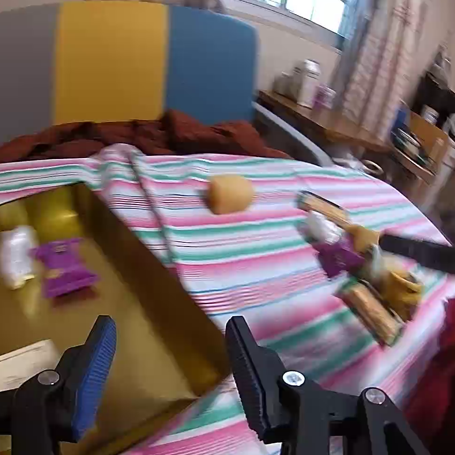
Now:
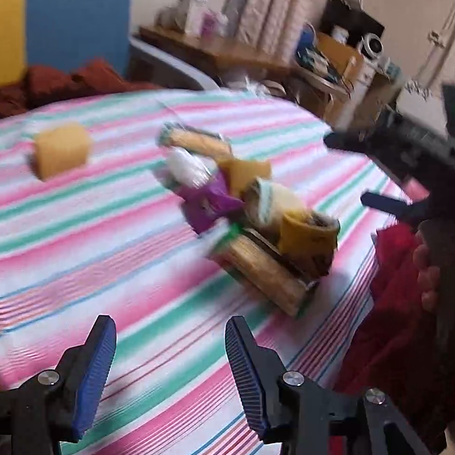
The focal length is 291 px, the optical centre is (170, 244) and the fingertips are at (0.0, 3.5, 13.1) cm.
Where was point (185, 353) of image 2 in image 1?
[317, 357]
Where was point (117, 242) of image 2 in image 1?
[278, 272]
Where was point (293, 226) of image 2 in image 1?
[396, 279]
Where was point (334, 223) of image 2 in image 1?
[422, 281]
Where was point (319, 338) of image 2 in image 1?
[402, 367]
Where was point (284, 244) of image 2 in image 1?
[387, 293]
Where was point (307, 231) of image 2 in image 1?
[405, 284]
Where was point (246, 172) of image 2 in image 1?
[365, 237]
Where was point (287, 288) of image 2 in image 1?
[387, 325]
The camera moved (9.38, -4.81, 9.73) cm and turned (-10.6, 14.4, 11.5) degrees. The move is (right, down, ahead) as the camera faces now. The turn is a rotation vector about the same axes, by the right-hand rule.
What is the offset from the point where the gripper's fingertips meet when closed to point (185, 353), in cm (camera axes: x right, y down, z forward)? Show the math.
Match in image 1: (317, 357)
Lens distortion: too large to triangulate
Estimated depth ≈ 21.5 cm
Right of the camera ≈ 1.2 cm
Down from the camera ≈ 8.5 cm
Offset = (right, down, depth) − fingertips = (1.2, 8.5, 21.5) − (0.0, 3.5, 13.1) = (1.2, 5.0, 8.4) cm
Would the fingertips close on that exact spot? no
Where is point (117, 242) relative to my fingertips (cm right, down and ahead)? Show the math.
Match in image 1: (278, 272)
Lens distortion: too large to triangulate
Estimated depth ≈ 27.6 cm
Right of the camera = (x − centre x) × depth / focal length = (117 − 170) × 27.6 / 291 = -5.0 cm
Down from the camera = (y − centre y) × depth / focal length = (242 − 244) × 27.6 / 291 = -0.2 cm
Offset = (right, down, depth) − fingertips = (-5.0, -0.2, 27.6) − (0.0, 3.5, 13.1) = (-5.0, -3.7, 14.5) cm
Would the fingertips close on that exact spot? no
